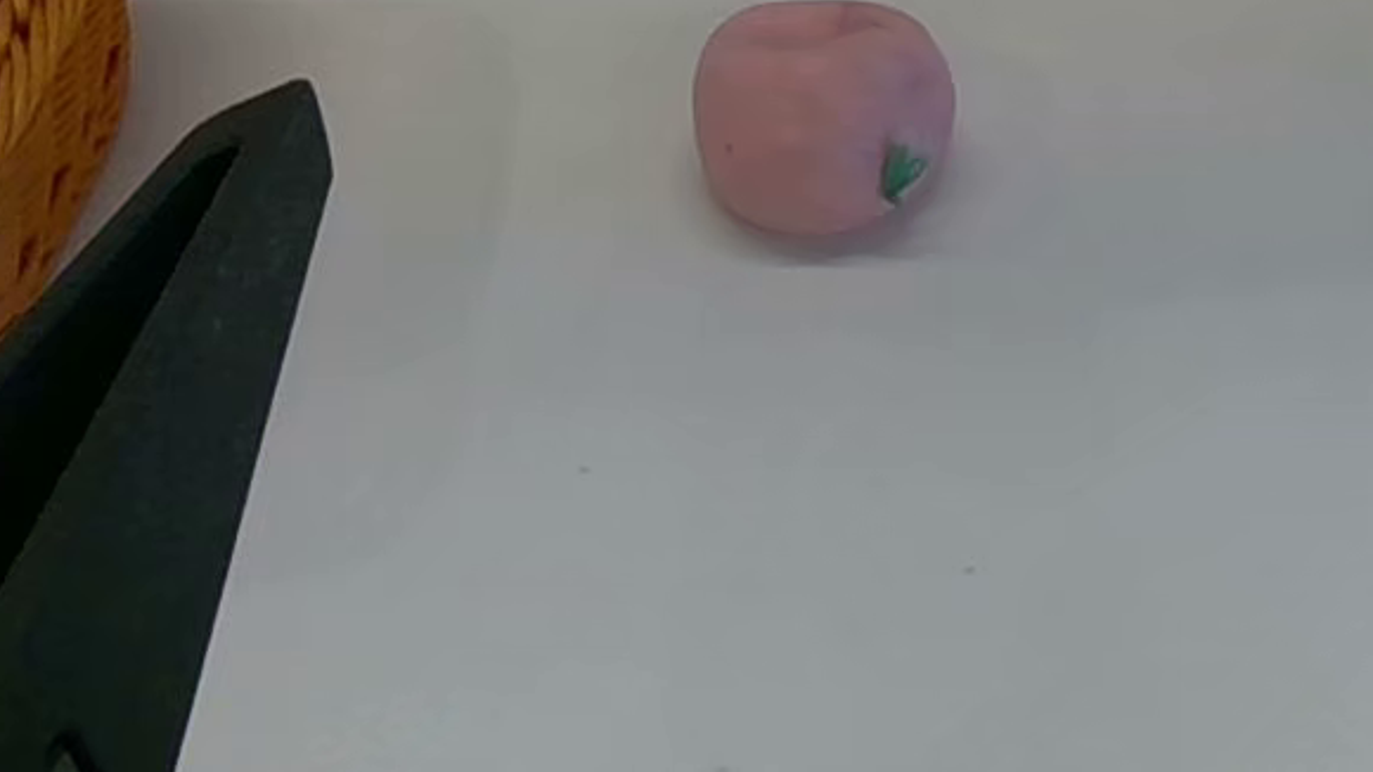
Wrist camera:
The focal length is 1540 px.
[INFO] width of the peach: 6.3 centimeters
